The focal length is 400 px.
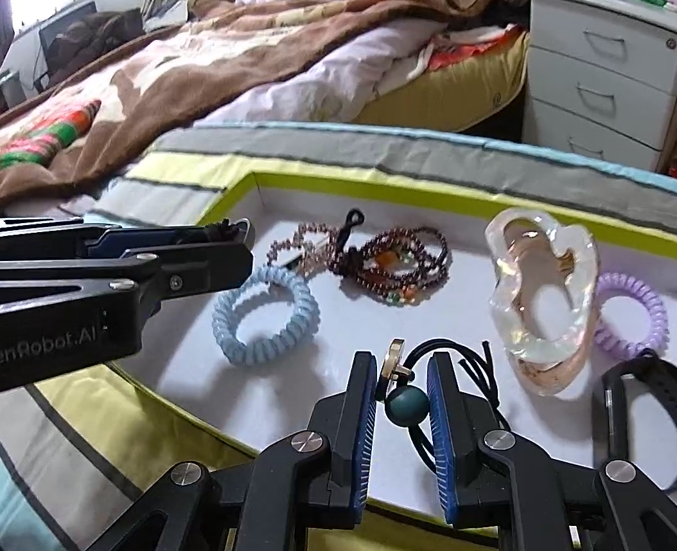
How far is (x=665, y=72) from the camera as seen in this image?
0.51 meters

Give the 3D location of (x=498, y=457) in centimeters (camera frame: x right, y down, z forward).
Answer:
(3.1, 3.7, 6.9)

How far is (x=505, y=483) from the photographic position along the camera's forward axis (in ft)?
0.21

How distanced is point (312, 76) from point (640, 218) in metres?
0.54

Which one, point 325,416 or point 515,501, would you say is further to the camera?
point 325,416

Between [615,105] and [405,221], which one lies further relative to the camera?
[615,105]

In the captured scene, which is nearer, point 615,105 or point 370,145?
point 370,145

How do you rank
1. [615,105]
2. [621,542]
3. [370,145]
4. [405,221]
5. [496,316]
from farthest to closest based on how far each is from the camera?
[615,105]
[370,145]
[405,221]
[496,316]
[621,542]

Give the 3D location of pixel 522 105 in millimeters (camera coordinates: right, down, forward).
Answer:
(479, -457, 904)

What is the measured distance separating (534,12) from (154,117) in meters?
0.83

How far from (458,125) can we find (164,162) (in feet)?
2.26

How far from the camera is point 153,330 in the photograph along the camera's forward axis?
199 mm

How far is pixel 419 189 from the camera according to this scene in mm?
208

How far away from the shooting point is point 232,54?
849 mm

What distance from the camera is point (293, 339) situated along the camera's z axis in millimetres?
186

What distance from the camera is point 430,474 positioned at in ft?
0.45

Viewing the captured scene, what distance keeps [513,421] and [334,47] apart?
2.386 ft

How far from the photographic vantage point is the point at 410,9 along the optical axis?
71.4 cm

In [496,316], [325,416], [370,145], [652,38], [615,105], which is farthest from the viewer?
[615,105]

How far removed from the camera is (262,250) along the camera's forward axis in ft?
0.79

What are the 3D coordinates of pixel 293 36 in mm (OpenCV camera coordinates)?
(-132, -586, 850)

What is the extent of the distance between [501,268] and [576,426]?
3.02 inches

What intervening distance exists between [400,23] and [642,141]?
60.2 cm
